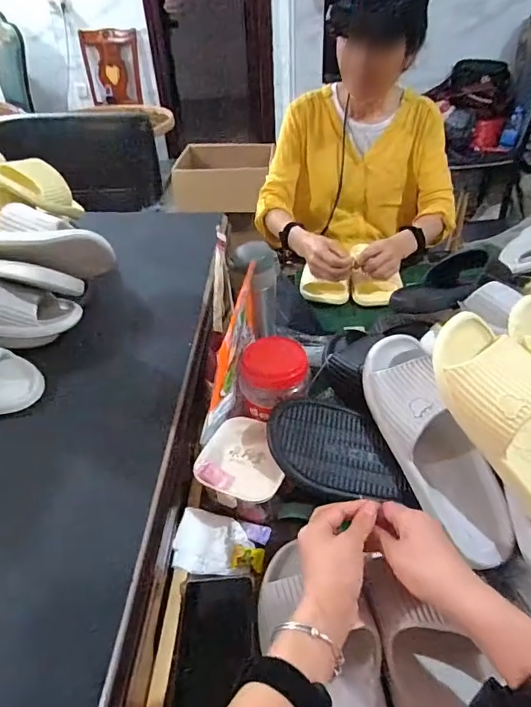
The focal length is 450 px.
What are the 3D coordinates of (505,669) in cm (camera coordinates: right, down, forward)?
(17.1, 22.4, 32.2)

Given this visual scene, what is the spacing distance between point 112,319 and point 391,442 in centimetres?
43.9

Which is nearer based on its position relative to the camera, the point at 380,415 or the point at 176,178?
the point at 380,415

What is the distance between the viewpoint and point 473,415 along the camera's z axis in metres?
0.46

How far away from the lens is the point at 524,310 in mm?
518

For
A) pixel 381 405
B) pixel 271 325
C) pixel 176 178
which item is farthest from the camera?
pixel 176 178

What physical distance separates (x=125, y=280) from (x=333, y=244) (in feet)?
1.32

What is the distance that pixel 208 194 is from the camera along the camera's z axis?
85.81 inches

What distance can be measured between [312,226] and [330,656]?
996mm

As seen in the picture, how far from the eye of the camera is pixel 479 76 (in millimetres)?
2095

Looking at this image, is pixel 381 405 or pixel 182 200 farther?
pixel 182 200

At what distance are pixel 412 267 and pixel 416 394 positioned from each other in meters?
0.54

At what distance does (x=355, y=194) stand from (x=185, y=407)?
28.73 inches

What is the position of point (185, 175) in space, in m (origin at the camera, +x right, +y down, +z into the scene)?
(-0.374, -0.834, 2.121)

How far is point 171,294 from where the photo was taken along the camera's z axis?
2.553 ft

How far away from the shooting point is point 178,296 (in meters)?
0.78

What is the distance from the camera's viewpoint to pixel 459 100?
2.17 meters

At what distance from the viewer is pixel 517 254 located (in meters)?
0.77

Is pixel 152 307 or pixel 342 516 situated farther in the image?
pixel 152 307

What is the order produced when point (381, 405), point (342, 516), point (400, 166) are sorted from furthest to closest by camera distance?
point (400, 166)
point (381, 405)
point (342, 516)

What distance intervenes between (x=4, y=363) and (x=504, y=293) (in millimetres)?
669

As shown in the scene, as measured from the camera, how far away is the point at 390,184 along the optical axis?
1071mm

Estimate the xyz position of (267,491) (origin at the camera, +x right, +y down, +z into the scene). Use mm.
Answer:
(2, 158, 520)
